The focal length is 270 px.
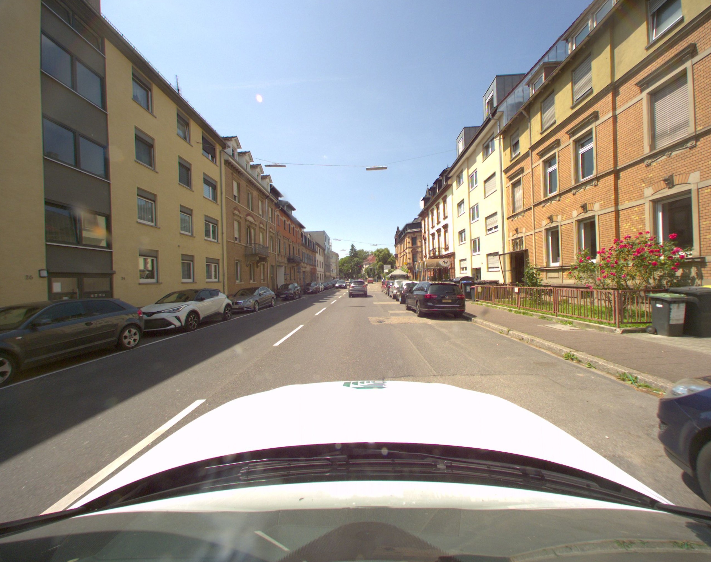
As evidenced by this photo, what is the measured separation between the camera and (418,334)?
7.66 metres

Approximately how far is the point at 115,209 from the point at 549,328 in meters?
16.4

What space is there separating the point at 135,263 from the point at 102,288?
160 cm

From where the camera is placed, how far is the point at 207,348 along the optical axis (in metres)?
6.53

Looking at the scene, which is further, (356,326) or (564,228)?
(564,228)

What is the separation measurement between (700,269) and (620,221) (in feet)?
9.31

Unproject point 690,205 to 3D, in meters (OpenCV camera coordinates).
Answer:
(9.25, -2.06, 7.19)

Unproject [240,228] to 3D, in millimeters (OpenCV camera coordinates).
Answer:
(-9705, -4424, 22935)

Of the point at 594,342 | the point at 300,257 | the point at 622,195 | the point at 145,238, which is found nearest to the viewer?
the point at 594,342

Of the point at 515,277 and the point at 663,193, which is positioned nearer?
the point at 663,193

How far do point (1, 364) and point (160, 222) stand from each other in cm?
1085

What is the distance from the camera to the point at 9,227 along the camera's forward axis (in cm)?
799

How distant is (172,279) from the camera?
48.1ft

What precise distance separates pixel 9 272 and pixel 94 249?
269 centimetres

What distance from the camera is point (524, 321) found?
8602 millimetres

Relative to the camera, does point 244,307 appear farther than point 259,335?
Yes

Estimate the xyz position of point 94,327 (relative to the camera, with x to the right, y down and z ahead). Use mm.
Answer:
(-5879, 1032, 6204)

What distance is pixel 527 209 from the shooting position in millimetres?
14642

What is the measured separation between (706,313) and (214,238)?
75.0 feet

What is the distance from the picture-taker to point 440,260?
29253 mm

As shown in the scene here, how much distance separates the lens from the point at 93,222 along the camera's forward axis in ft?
36.9

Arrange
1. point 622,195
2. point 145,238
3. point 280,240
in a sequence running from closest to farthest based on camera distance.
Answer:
point 622,195 < point 145,238 < point 280,240

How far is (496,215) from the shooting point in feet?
60.5
